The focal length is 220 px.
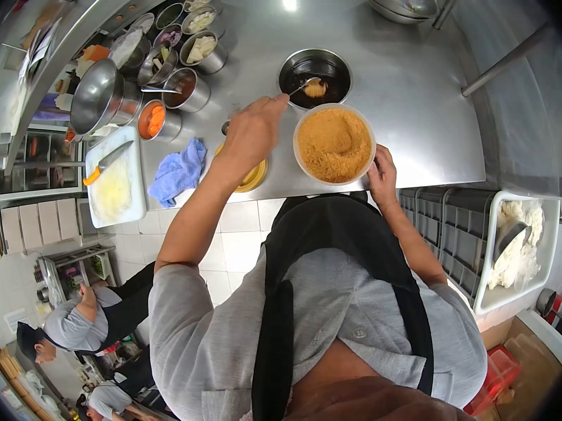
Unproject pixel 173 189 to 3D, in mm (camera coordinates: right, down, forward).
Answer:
(-297, -56, 547)

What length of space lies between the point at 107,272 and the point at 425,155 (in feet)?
8.28

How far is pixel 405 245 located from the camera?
1.266 ft

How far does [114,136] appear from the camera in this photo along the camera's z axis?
595mm

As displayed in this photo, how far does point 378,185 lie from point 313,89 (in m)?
0.23

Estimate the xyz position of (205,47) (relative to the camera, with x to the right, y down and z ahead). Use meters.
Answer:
(-0.194, -0.431, 0.429)

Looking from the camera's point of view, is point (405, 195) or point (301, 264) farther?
point (405, 195)

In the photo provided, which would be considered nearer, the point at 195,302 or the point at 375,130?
the point at 195,302

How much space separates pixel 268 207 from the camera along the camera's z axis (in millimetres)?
1394

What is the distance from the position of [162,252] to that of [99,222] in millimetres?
668

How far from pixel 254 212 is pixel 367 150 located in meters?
1.11

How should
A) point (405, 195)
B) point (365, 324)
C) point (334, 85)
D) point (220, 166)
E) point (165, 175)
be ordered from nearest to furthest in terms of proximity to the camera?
1. point (365, 324)
2. point (220, 166)
3. point (334, 85)
4. point (165, 175)
5. point (405, 195)

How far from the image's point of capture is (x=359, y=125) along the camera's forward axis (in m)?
0.35

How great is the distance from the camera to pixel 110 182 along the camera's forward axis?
0.61 m

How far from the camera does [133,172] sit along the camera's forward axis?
58.3 cm

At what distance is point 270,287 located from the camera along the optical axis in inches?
9.09

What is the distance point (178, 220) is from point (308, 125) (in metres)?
0.27

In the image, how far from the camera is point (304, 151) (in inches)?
15.97

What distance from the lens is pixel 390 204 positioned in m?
0.42

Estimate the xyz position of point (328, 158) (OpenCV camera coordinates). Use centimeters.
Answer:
(8.7, -9.4, 38.6)

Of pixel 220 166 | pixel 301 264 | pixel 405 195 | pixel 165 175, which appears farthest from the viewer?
pixel 405 195

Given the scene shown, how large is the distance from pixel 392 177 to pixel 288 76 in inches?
12.20

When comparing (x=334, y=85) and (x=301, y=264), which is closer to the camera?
(x=301, y=264)
